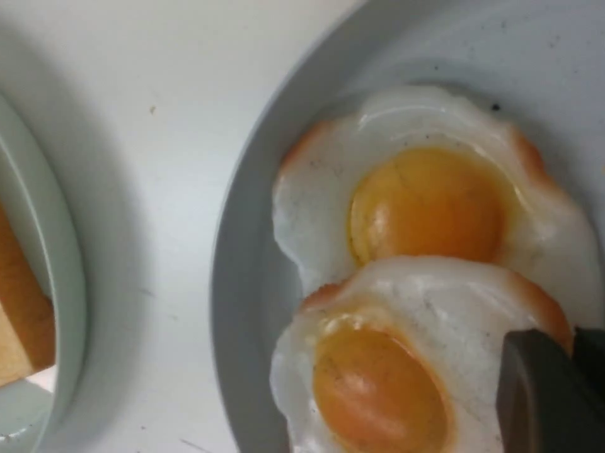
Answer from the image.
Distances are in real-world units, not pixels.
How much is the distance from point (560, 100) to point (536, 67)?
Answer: 0.009 m
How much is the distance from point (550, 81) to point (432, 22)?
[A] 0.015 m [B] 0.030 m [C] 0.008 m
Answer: [B]
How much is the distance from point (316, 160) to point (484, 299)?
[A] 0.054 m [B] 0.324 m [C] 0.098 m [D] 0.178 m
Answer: [A]
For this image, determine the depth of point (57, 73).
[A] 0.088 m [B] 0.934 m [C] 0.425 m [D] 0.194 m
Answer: [D]
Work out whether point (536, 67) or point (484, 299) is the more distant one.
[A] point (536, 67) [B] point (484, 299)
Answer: [A]
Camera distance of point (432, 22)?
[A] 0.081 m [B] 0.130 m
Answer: [B]
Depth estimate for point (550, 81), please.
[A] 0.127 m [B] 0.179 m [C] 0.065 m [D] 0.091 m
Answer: [A]
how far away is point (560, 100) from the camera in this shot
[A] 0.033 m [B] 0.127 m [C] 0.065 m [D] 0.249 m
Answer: [B]
